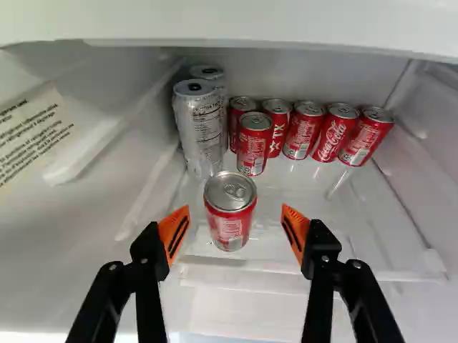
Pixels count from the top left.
grip width for the red drink can at (x=229, y=218): 4.9 cm
viewer distance to the red drink can at (x=229, y=218): 16.6 cm
